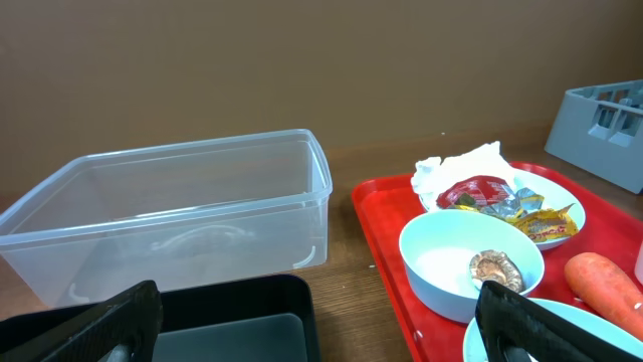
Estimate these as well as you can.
Okay, the spot at [182, 163] versus the spot at [244, 242]: which one's closer to the camera?
Answer:
The spot at [244, 242].
Has the spot at [278, 22] got more than 100 cm of space between it and the camera?
Answer:
No.
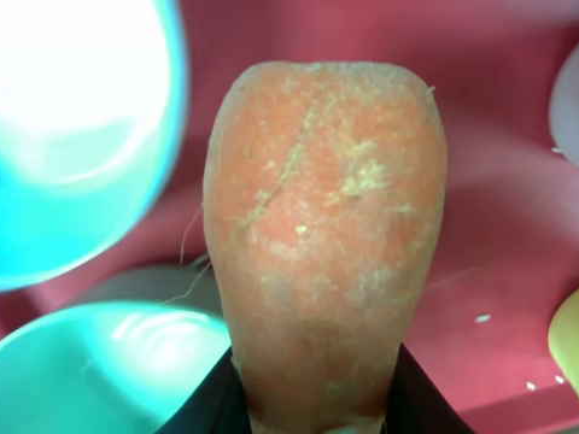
Okay, the spot at [42, 346] versus the spot at [152, 365]: which one's closer to the camera?
Answer:
The spot at [42, 346].
Has the spot at [132, 145] got more than 11 cm of space between it and the camera?
Answer:
Yes.
